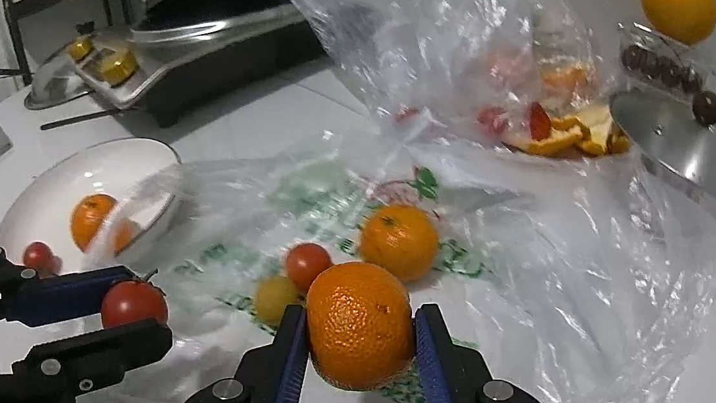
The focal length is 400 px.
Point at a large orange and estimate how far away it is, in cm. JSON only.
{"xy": [357, 305], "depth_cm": 11.0}
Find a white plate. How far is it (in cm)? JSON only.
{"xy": [110, 169], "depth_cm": 30.6}
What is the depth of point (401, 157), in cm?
25.6
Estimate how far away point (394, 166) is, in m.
0.26
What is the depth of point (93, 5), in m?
0.95
